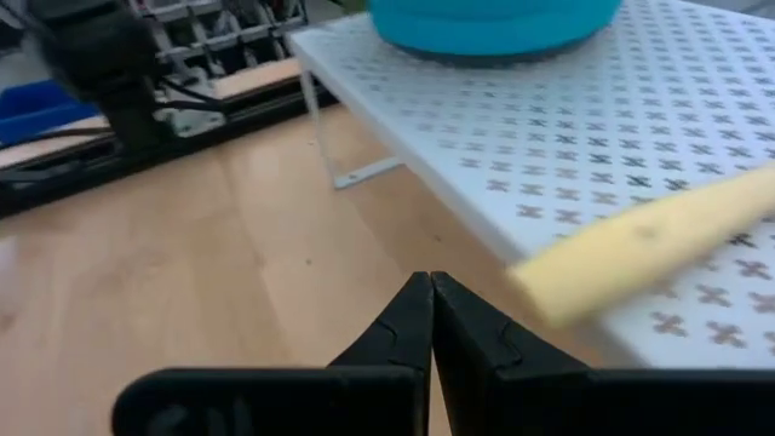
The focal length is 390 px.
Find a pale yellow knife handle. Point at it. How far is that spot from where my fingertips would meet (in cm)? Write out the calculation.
Where the fingertips would meet: at (427, 287), depth ≈ 10.9 cm
Pale yellow knife handle: at (601, 265), depth ≈ 9.6 cm
Forward = object depth − fingertip depth = 9.6 − 10.9 = -1.3 cm
Right of the fingertips ≈ 4.2 cm
Down from the fingertips ≈ -0.7 cm
Straight-line distance = √(forward² + right² + down²) = √((-1.3)² + 4.2² + (-0.7)²) = 4.5 cm
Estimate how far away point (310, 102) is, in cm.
30.5
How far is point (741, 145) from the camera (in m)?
0.14
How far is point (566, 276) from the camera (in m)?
0.10
